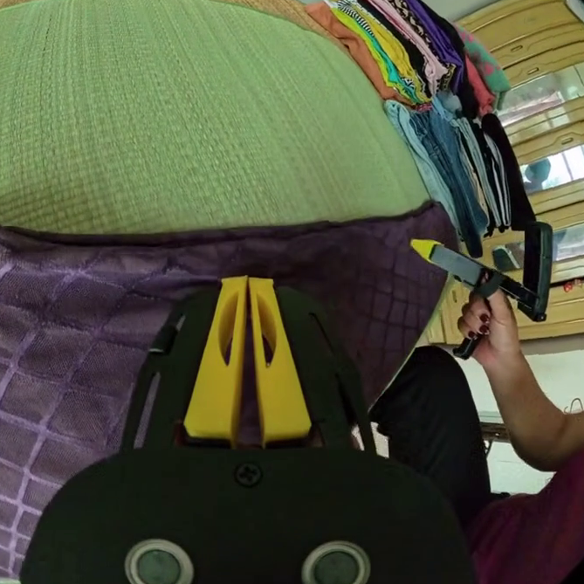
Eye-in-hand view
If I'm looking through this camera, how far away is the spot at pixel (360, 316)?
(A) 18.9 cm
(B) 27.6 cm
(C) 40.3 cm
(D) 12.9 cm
C
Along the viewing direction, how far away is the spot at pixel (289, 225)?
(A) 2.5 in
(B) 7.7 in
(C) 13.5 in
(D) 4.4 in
C
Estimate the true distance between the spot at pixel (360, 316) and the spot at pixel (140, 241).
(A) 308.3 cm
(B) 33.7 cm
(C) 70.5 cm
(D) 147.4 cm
B
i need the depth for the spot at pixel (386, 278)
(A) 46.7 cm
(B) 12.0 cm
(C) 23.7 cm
A
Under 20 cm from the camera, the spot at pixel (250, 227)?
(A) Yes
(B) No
B
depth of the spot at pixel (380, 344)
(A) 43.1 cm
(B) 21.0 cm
A
